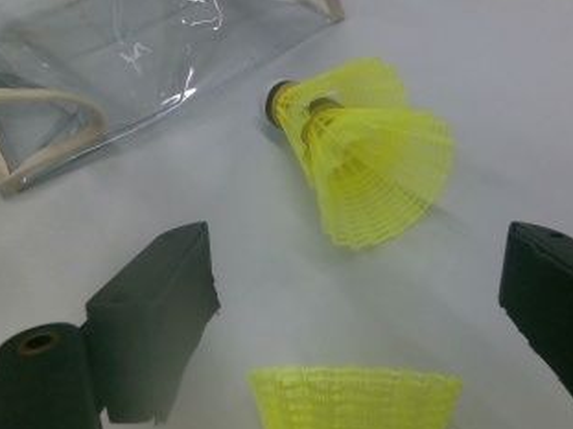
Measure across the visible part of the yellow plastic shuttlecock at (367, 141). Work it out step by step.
Actual span ~ 7.8 cm
Edge pixels: (332, 72), (410, 224)
Span in the image = sqrt((410 - 332)**2 + (224 - 72)**2) = 171 px
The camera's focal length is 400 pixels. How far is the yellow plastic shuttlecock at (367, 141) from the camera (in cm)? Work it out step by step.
Distance = focal length * actual span / span in the image = 400 * 7.8 / 171 = 18.2 cm
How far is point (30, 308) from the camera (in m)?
0.19
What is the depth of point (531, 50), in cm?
24.8
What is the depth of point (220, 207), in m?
0.21
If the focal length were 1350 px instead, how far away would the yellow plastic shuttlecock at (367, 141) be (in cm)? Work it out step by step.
Distance = focal length * actual span / span in the image = 1350 * 7.8 / 171 = 61.6 cm
